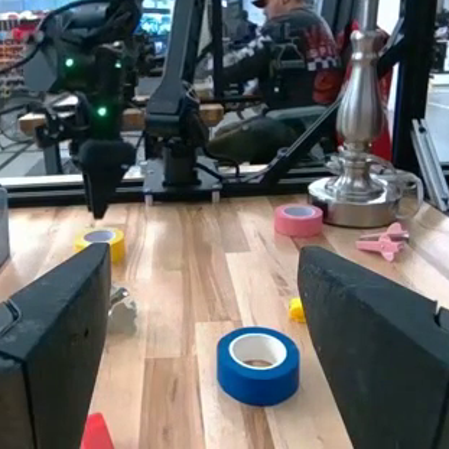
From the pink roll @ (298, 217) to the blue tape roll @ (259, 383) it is 33.6 centimeters.
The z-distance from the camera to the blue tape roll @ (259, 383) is 35.4 centimeters.
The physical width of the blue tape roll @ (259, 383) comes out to 6.3 centimeters.
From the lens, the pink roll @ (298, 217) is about 65.0 centimeters away.
